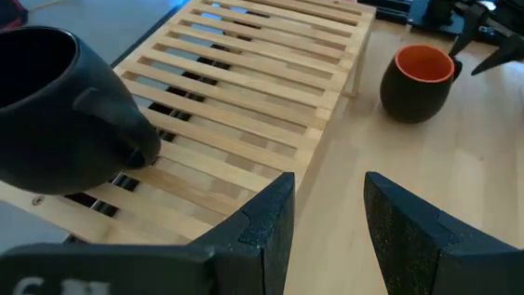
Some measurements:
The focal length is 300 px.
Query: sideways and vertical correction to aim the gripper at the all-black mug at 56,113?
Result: 6.2 inches left, then 0.2 inches up
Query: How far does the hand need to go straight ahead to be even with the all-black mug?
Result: 2.9 inches
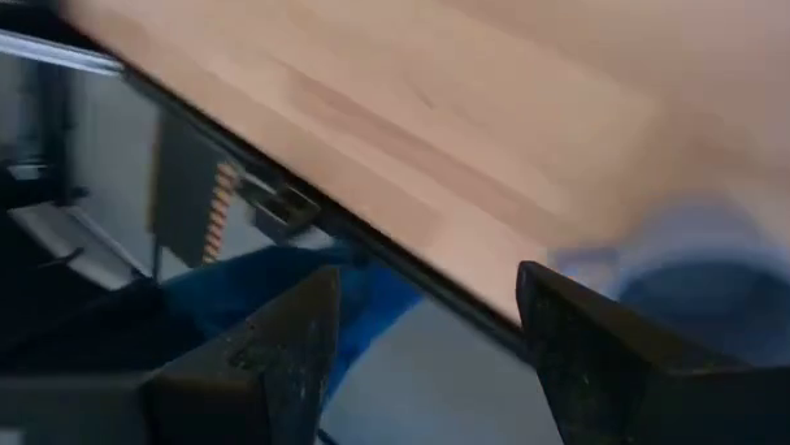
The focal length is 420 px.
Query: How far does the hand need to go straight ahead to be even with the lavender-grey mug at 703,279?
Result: 5.1 inches
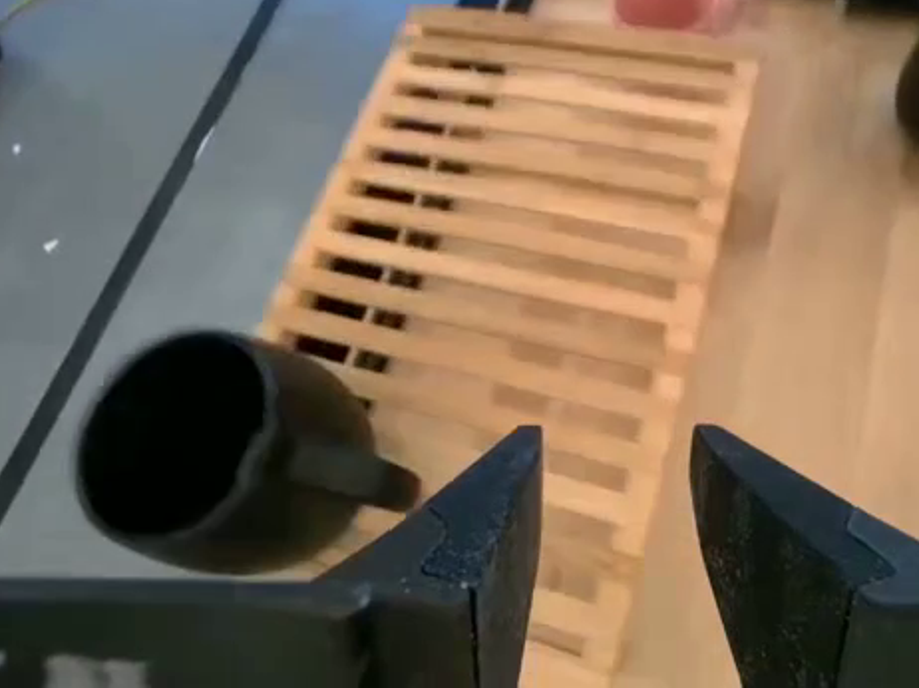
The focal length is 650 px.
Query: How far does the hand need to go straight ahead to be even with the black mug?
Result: 6.8 inches
